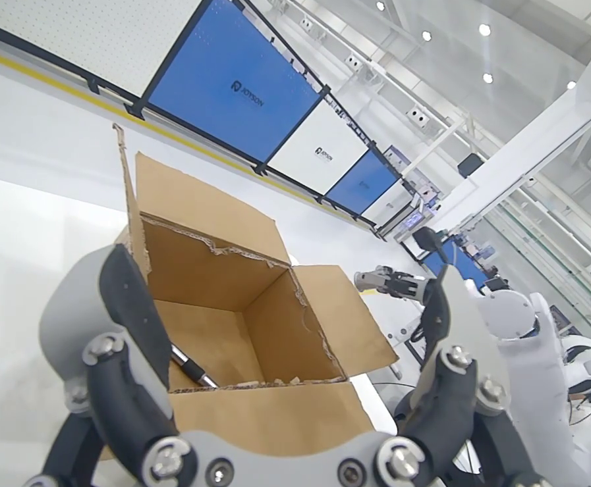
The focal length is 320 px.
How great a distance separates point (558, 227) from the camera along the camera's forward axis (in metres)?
8.239

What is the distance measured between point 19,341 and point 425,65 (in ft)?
32.964

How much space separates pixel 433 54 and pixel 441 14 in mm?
901

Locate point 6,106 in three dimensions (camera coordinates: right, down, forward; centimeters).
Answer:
(-140.4, -67.1, 142.6)

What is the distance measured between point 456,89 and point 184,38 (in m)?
8.178

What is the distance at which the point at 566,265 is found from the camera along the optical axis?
7.994m

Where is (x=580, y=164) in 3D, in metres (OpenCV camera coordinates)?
(7.509, -2.085, 8.109)

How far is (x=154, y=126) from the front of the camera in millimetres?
2426

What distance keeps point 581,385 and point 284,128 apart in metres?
2.989

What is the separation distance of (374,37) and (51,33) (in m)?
8.523

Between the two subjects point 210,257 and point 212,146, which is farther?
point 212,146

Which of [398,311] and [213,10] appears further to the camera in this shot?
[398,311]

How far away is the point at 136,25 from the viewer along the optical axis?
1.918 metres

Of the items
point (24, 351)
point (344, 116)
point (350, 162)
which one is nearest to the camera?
point (24, 351)

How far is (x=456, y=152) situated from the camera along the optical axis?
7.927 metres

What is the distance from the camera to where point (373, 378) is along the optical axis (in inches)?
85.03

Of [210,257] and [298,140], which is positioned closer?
[210,257]

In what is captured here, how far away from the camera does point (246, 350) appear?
58.1 cm

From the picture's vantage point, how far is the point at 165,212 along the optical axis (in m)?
0.423

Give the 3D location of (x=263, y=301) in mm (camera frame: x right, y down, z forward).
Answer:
(-62, 112, 607)

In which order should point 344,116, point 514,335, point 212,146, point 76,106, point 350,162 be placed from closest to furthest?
point 514,335 < point 76,106 < point 212,146 < point 344,116 < point 350,162

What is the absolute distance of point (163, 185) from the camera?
453 millimetres

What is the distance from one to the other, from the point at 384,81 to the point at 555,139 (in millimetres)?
4000
